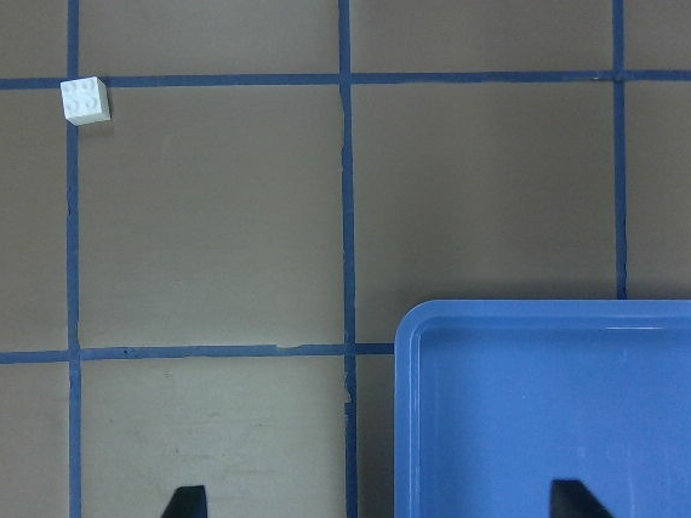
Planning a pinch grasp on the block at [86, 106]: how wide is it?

3.5 cm

